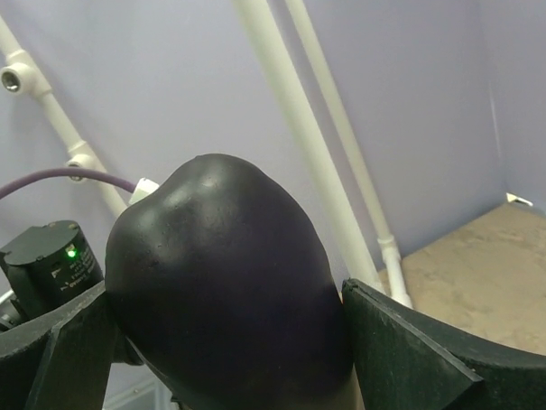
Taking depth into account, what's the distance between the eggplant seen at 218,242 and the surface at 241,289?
1.4 centimetres
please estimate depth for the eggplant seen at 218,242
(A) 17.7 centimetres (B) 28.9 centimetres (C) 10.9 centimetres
C
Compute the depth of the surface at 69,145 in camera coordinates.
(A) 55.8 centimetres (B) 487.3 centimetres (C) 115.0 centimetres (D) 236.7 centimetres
A
